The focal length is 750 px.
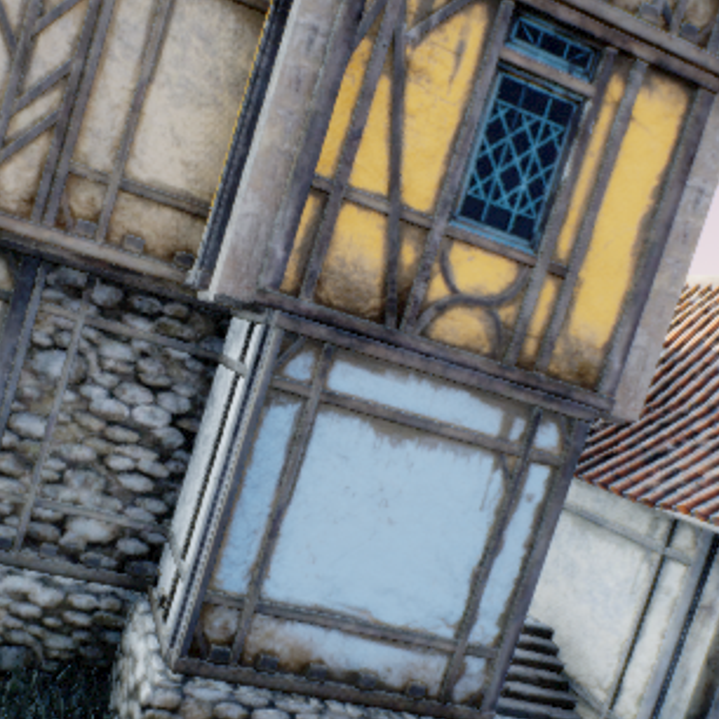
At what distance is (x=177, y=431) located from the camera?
7161mm

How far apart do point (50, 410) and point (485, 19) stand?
499cm

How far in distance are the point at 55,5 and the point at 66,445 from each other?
379 centimetres

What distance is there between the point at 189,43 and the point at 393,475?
401 centimetres

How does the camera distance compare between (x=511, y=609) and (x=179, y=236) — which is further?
(x=511, y=609)

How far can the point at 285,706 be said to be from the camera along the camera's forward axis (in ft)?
19.5

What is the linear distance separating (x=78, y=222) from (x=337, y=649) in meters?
4.21

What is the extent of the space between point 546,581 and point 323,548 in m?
4.40

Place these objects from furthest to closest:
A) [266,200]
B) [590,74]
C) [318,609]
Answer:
[590,74], [318,609], [266,200]

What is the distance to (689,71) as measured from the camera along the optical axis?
274 inches

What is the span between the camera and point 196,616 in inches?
228

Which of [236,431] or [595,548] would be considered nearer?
[236,431]

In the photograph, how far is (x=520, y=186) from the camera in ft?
21.5

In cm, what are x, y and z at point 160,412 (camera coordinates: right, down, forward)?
(-195, 52, 708)

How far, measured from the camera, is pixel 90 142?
6.07 m

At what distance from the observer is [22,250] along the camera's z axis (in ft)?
21.1

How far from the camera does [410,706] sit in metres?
6.56

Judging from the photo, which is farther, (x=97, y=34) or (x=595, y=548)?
(x=595, y=548)

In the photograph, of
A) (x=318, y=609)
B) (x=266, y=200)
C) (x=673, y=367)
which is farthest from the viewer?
(x=673, y=367)

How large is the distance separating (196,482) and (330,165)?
9.96 ft

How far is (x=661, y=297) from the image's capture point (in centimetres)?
720

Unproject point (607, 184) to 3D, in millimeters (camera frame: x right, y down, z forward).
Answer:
(2022, -1456, 6810)

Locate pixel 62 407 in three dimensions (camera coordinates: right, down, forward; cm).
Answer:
(-282, 46, 673)
